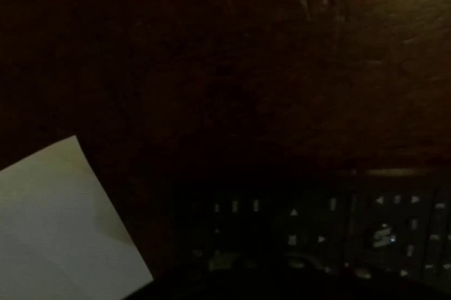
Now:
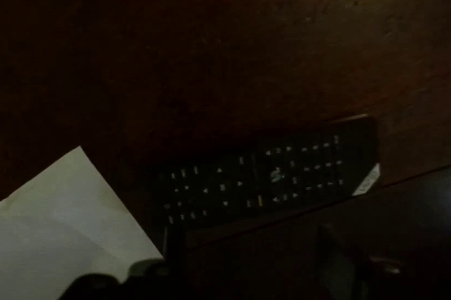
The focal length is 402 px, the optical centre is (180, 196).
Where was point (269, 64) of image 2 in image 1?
[402, 55]
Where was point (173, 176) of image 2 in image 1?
[217, 208]
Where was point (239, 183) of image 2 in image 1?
[320, 238]
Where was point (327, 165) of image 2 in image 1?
out of view
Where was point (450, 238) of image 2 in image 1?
out of view
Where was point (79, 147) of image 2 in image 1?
[73, 137]
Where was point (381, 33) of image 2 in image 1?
out of view
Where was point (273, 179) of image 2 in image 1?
[376, 242]
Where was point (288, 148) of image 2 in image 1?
[414, 199]
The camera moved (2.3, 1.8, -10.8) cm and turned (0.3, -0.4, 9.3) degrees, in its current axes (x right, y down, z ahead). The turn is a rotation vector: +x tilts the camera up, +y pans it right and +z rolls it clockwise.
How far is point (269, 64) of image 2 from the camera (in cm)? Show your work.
In image 1: (402, 55)
Lens distortion: small
Corrected for the turn = (402, 55) rotated by (-0.3, 0.4, -9.3) degrees = (380, 23)
Shift in x = 380 - 269 = 111 px
Pixels from centre = 380 - 180 = 200 px
Depth = (focal length * move right - pixels from centre * move ahead) / shift = (402 * 2.3 - 200 * (-10.8)) / 111 = (924.6 - (-2160)) / 111 = 3084.6 / 111 = 27.8 cm
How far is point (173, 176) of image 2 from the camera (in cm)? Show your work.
In image 1: (217, 208)
Lens distortion: small
Corrected for the turn = (217, 208) rotated by (-0.3, 0.4, -9.3) degrees = (221, 204)
Shift in x = 221 - 173 = 48 px
Pixels from centre = 221 - 180 = 41 px
Depth = (focal length * move right - pixels from centre * move ahead) / shift = (402 * 2.3 - 41 * (-10.8)) / 48 = (924.6 - (-442.8)) / 48 = 1367.4 / 48 = 28.5 cm
